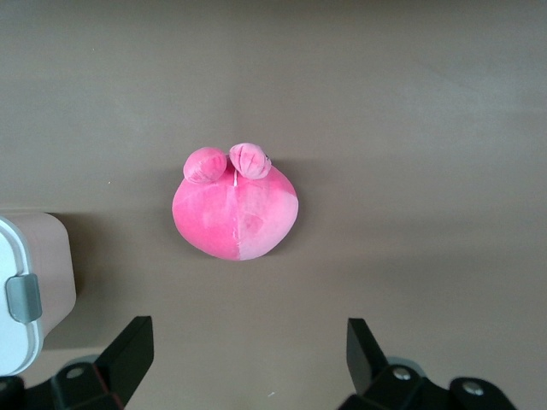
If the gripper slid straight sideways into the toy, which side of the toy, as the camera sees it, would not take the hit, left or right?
left

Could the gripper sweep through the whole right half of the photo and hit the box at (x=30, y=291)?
no

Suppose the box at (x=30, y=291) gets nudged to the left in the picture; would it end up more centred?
no

